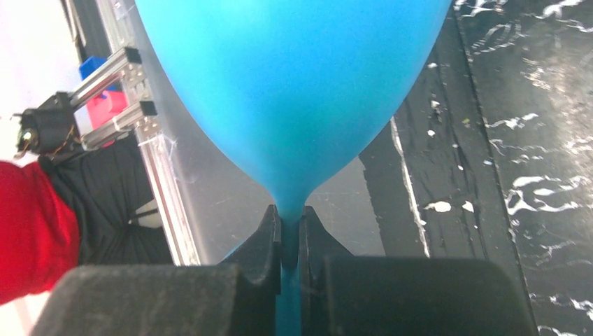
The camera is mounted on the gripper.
- Is the camera more than 110 cm away from the surface at (48, 12)?
a. No
b. Yes
- b. Yes
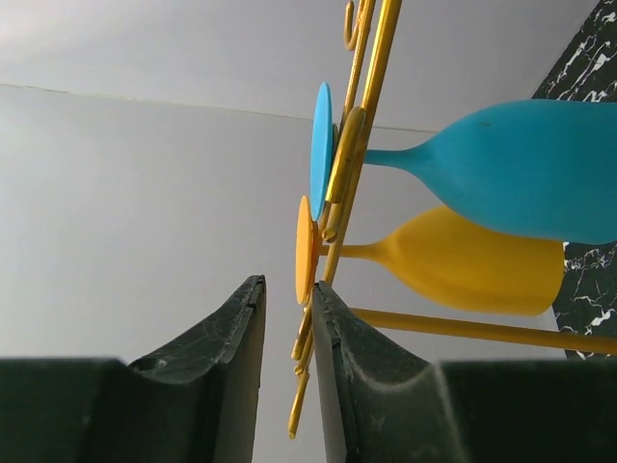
- Is the camera more than 90 cm away from the surface at (49, 295)?
a. Yes
b. No
- b. No
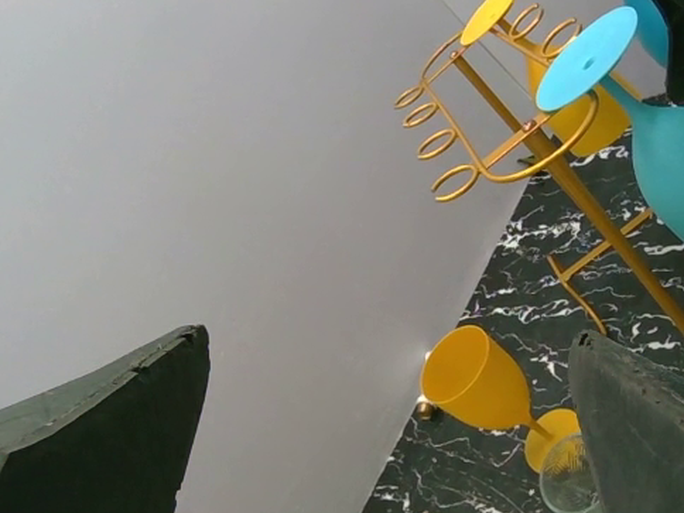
- Is the camera more than 100 cm away from the surface at (13, 51)?
a. No
b. Yes
- a. No
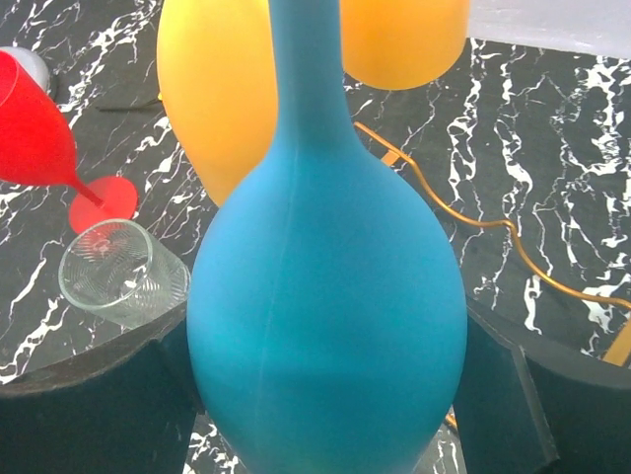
- Is the camera more than 30 cm away from the surface at (110, 103)?
a. Yes
b. No
- a. Yes
